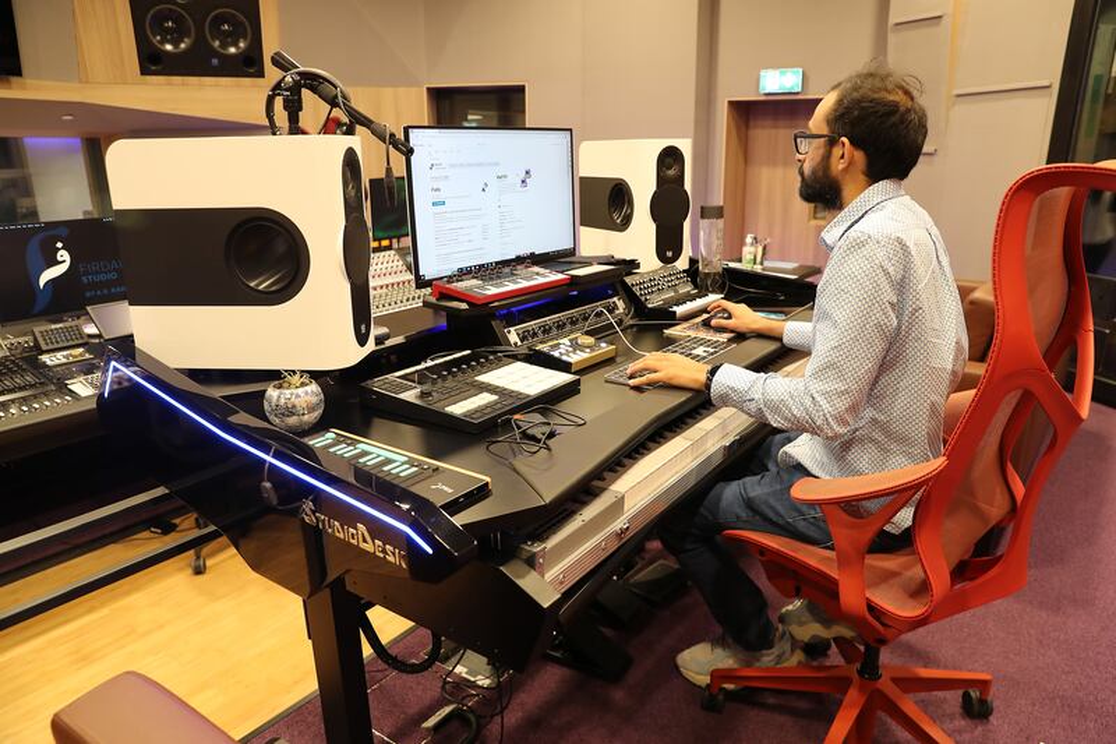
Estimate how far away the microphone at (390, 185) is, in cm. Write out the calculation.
Edge pixels: (388, 163), (390, 208)
Real size across the line of sight ~ 9.4 cm
Apparent size = sqrt((390 - 388)**2 + (208 - 163)**2) = 45 px
Focal length ~ 770 px
Distance from the camera = focal length * real size / apparent size = 770 * 9.4 / 45 = 160.8 cm
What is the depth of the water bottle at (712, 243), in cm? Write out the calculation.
Edge pixels: (712, 204), (709, 292)
Real size across the line of sight ~ 29.4 cm
Apparent size = sqrt((712 - 709)**2 + (292 - 204)**2) = 88 px
Distance from the camera = focal length * real size / apparent size = 770 * 29.4 / 88 = 257.2 cm
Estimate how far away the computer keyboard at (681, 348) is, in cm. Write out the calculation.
Edge pixels: (604, 381), (727, 344)
Real size across the line of sight ~ 32.1 cm
Apparent size = sqrt((727 - 604)**2 + (381 - 344)**2) = 128 px
Distance from the camera = focal length * real size / apparent size = 770 * 32.1 / 128 = 193.1 cm
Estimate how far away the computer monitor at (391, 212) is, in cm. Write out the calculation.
Edge pixels: (381, 177), (385, 239)
Real size across the line of sight ~ 16.9 cm
Apparent size = sqrt((385 - 381)**2 + (239 - 177)**2) = 62 px
Distance from the camera = focal length * real size / apparent size = 770 * 16.9 / 62 = 209.9 cm
